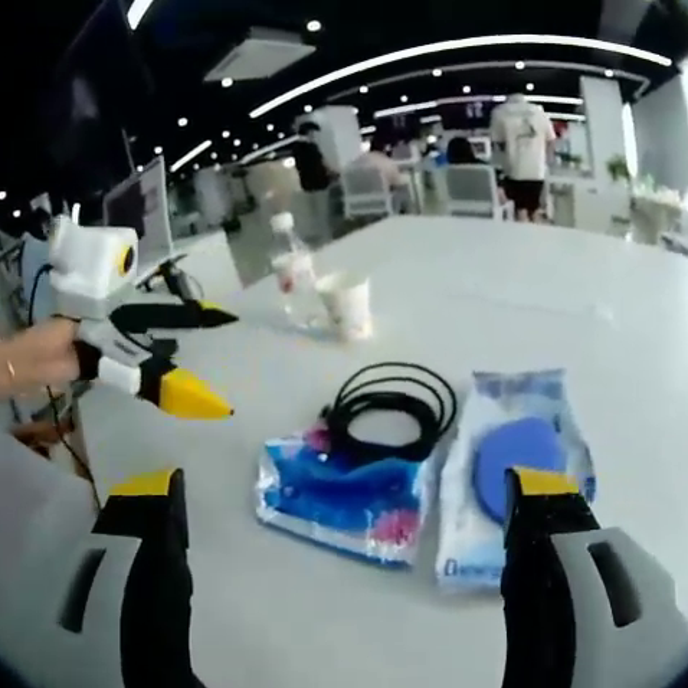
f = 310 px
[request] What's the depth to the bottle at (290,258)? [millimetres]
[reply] 415
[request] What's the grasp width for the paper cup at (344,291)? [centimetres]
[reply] 5.6
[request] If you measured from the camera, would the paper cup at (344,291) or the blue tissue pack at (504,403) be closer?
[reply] blue tissue pack
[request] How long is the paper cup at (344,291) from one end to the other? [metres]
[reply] 0.096
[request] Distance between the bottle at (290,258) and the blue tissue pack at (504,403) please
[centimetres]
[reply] 32.8
